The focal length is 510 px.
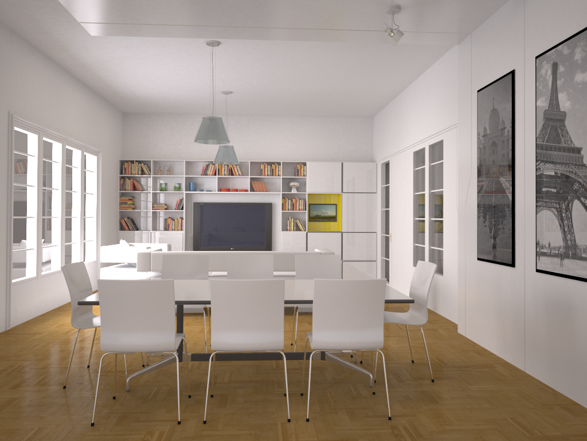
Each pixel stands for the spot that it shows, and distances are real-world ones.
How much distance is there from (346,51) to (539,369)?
4.45 meters

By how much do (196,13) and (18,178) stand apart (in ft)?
10.2

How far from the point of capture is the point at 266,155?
11.0m

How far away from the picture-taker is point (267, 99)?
9.48 meters

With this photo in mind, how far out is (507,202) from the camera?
4.66 meters

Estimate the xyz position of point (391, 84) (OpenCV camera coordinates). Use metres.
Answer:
(1.61, -2.06, 8.33)

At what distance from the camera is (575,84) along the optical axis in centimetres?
365

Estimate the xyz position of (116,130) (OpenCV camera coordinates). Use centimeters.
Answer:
(-357, -160, 1023)

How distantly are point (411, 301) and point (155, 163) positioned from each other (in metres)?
8.15

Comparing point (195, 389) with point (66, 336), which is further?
point (66, 336)

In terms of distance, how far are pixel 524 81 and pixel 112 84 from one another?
21.4 feet

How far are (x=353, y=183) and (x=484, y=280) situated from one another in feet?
18.7

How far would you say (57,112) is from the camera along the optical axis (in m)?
7.30

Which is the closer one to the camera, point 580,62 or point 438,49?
point 580,62

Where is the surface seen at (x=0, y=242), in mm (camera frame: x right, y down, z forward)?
(-3299, 362, 5729)

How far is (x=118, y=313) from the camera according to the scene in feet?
10.6

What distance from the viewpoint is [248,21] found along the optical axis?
206 inches

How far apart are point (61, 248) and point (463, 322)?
18.5 ft

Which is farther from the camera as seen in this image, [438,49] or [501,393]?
[438,49]

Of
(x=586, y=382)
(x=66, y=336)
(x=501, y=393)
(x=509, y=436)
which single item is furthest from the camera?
(x=66, y=336)

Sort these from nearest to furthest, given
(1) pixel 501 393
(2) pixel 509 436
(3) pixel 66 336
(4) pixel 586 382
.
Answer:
1. (2) pixel 509 436
2. (4) pixel 586 382
3. (1) pixel 501 393
4. (3) pixel 66 336

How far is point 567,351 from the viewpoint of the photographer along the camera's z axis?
3762 millimetres

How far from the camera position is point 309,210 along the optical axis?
35.9ft
